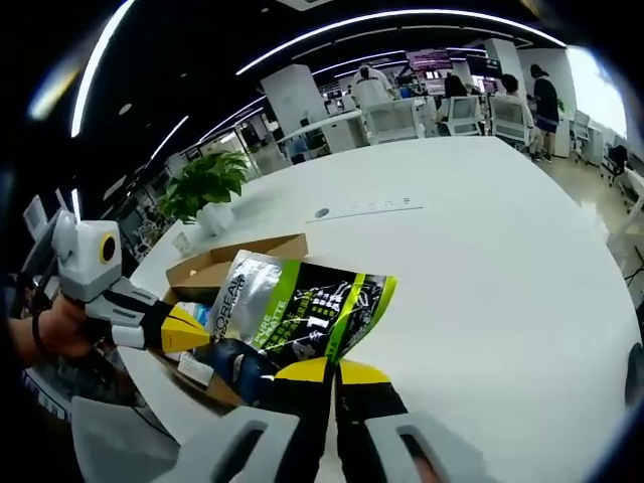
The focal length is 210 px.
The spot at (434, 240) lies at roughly 0.334 m from the camera.
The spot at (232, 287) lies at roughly 0.182 m from the camera.
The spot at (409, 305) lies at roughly 0.268 m from the camera.
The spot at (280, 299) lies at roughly 0.153 m from the camera.
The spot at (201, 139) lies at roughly 4.671 m from the camera.
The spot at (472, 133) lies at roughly 1.817 m from the camera.
